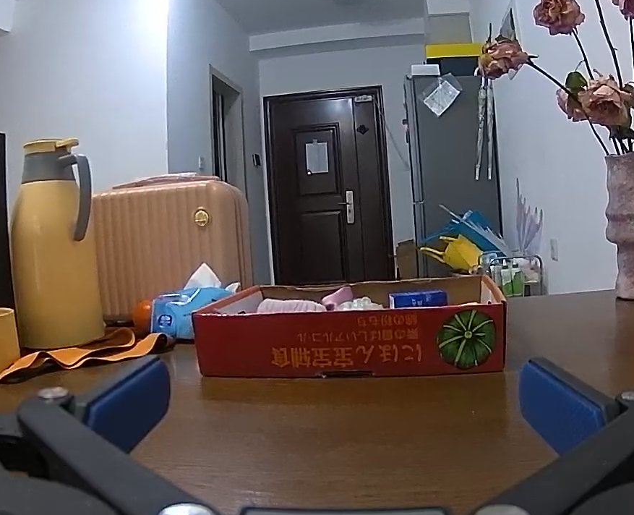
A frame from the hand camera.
Q1. Given the spot at pixel (387, 463) and the spot at pixel (435, 95), return the one farther from the camera.
A1. the spot at pixel (435, 95)

Q2. Given the spot at pixel (389, 45) and the spot at pixel (170, 129), return the one farther from the camera.
A2. the spot at pixel (389, 45)

Q3. Given the spot at pixel (30, 302) and the spot at pixel (132, 11), return the one farther from the camera.
A3. the spot at pixel (132, 11)

Q4. What's the length of the vector from the spot at pixel (30, 302) to the spot at pixel (170, 129)?
A4. 8.5 feet

Q5. Say the depth of the spot at pixel (293, 385).
A5. 1.7 feet

Q6. how far is it the spot at pixel (132, 11) to the spot at pixel (293, 385)
A6. 10.6 feet

